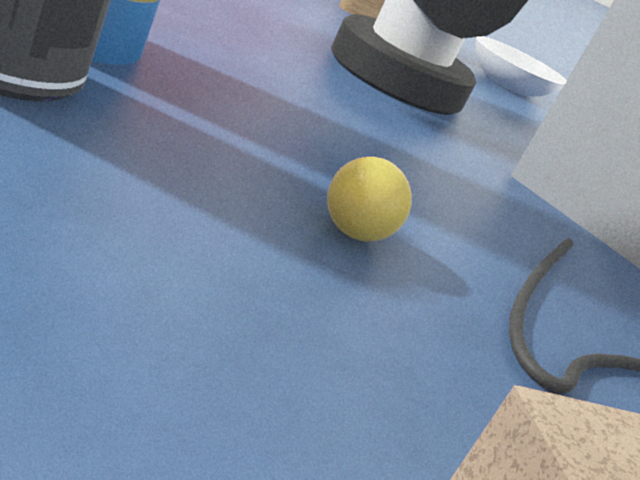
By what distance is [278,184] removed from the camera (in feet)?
1.433

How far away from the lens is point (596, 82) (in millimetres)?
590

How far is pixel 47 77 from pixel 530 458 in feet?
0.928

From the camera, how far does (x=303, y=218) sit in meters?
0.414

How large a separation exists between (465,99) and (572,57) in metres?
0.837

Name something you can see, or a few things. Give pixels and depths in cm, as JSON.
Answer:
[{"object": "bowl", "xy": [513, 73], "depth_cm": 90.6}]

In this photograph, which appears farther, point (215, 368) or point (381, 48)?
point (381, 48)

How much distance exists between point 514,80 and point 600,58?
329 mm

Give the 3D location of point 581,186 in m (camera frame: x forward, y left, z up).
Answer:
(0.602, -0.194, 0.040)

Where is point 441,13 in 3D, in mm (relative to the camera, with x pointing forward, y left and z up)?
(664, -99, 185)

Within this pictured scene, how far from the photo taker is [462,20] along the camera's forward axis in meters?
0.672

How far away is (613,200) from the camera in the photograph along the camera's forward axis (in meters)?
0.587

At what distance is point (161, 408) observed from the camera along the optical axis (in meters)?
0.253

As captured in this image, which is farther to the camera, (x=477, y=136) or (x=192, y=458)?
(x=477, y=136)

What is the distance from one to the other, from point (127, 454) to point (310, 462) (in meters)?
0.060

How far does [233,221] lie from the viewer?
0.379 metres

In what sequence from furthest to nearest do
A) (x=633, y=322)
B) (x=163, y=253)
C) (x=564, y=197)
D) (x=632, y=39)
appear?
(x=564, y=197), (x=632, y=39), (x=633, y=322), (x=163, y=253)

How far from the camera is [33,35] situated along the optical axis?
37.2 cm
